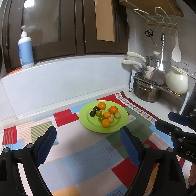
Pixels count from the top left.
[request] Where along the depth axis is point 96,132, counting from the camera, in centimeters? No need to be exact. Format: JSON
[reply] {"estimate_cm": 33}
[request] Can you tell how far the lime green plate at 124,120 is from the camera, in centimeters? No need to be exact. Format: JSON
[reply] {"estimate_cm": 37}
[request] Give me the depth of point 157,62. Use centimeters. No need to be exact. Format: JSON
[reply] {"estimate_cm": 44}
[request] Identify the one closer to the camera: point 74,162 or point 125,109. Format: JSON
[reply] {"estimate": "point 74,162"}
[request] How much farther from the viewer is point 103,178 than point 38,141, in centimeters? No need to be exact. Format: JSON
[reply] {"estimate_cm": 11}
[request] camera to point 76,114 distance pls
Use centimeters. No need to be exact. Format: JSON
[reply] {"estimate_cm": 42}
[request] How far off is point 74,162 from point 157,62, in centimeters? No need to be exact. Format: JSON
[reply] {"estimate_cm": 63}
